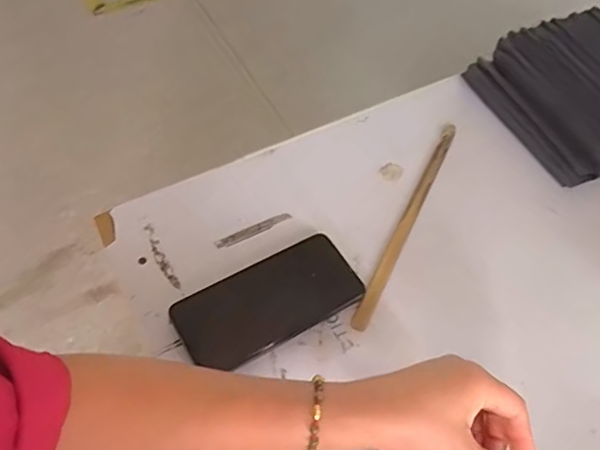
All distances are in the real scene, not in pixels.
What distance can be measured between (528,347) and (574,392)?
0.05 meters

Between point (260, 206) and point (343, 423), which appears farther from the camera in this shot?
point (260, 206)

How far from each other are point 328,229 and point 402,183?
0.10m

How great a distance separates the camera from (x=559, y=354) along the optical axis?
18.33 inches

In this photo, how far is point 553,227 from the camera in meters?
0.53

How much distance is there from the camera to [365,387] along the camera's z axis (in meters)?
0.35

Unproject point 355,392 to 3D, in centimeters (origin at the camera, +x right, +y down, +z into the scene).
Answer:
(3.6, 10.9, 34.4)

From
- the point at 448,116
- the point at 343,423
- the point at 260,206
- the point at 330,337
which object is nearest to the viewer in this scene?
the point at 343,423

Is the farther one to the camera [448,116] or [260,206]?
[448,116]

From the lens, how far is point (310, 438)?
0.33 m

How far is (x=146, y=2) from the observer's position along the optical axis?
6.581ft

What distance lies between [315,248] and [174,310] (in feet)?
0.46

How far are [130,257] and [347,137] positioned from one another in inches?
10.34

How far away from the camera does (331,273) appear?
0.49m

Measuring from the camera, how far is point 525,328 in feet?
1.56

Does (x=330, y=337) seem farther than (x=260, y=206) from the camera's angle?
No

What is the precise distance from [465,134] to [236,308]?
0.33m

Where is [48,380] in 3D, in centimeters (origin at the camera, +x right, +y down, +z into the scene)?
(-14.8, 9.2, 31.1)

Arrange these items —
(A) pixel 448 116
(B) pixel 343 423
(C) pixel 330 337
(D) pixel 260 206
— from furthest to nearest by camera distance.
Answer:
(A) pixel 448 116 → (D) pixel 260 206 → (C) pixel 330 337 → (B) pixel 343 423

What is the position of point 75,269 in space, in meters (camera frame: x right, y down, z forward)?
(-0.575, 0.114, 1.353)

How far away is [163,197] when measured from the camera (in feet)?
1.78

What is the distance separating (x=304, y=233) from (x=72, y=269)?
40.41 inches

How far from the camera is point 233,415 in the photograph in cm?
33.4
